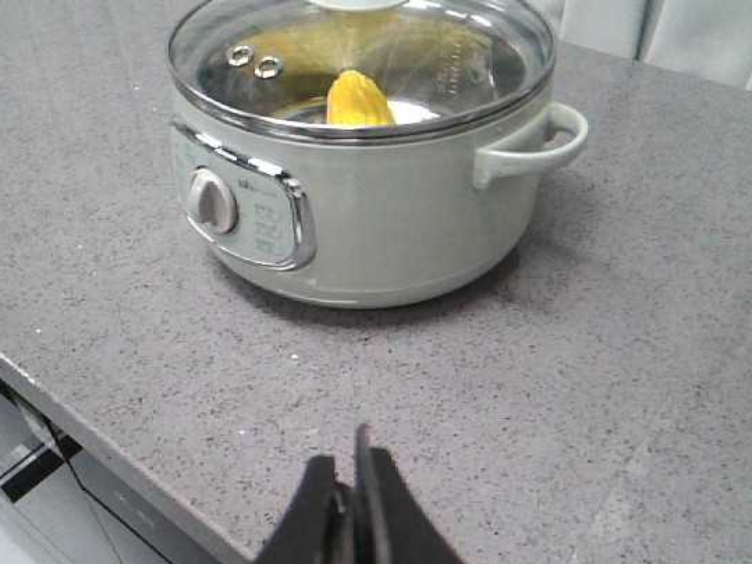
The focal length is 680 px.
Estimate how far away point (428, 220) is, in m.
0.384
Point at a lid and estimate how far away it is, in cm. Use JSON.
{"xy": [436, 61], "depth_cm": 51.5}
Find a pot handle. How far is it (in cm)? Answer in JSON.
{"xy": [496, 163], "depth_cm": 36.3}
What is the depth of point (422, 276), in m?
0.410
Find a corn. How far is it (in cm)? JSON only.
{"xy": [357, 100], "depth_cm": 47.3}
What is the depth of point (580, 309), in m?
0.451
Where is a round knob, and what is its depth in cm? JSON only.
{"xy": [210, 202], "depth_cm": 39.6}
